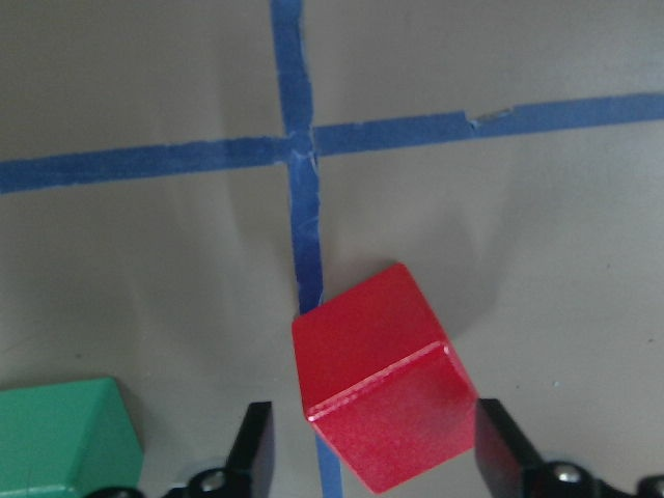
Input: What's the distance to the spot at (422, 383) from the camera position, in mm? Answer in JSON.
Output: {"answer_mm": 142}
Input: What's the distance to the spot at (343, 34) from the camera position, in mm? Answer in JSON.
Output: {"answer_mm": 139}
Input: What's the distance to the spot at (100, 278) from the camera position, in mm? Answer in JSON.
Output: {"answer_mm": 164}
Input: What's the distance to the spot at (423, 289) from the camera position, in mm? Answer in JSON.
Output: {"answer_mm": 187}
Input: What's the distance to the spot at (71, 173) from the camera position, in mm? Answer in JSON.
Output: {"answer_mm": 146}
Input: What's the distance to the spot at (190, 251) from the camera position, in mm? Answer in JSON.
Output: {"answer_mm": 164}
